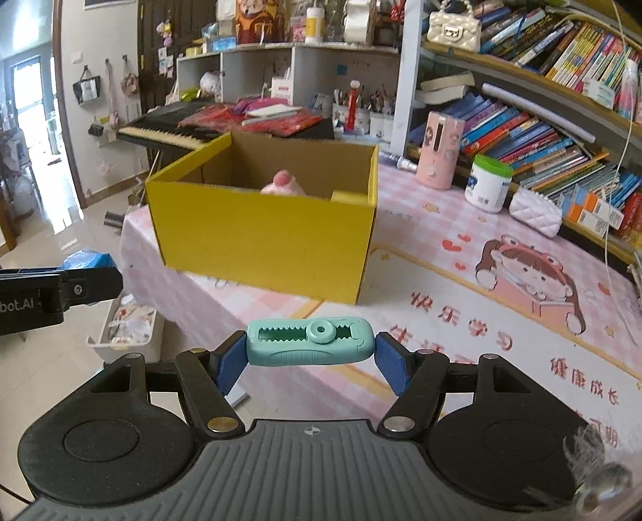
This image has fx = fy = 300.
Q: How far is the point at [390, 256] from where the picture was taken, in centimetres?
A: 39.2 centimetres, roughly.
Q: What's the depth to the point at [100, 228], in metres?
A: It's 1.778 metres away.
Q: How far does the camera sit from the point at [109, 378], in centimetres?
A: I'd say 6.9 centimetres.
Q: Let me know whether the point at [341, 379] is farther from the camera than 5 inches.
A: Yes
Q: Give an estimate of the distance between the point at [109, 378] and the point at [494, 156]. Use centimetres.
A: Straight line: 80.8 centimetres.
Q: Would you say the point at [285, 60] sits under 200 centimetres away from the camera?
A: Yes
